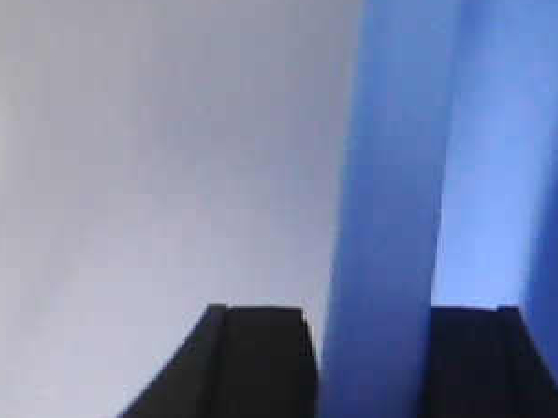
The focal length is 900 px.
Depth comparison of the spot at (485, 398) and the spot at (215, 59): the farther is the spot at (215, 59).
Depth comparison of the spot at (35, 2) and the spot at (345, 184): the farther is the spot at (35, 2).
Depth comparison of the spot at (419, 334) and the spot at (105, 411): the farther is the spot at (105, 411).
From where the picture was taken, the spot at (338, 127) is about 0.198 m away.
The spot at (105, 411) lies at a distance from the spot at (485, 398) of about 0.121 m.
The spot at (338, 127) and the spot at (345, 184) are 0.103 m apart.
